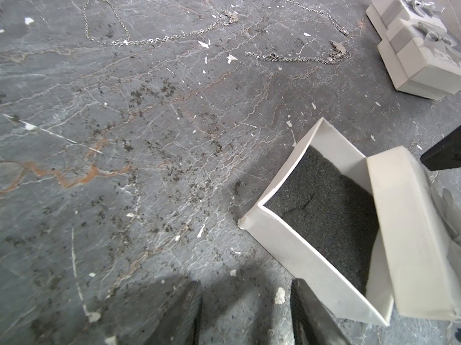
How far do you have to raise or lower the gripper, in its own frame, to point straight at the white box located at <431, 66> (mm)? Up by 87 millimetres.
Would the hand remain short of the white box located at <431, 66> following a 100 millimetres forward move along its axis? (Y/N) Y.
How much left-right adjustment before the fingers are lined up with the white box located at <431, 66> (mm)? Right by 189 millimetres.
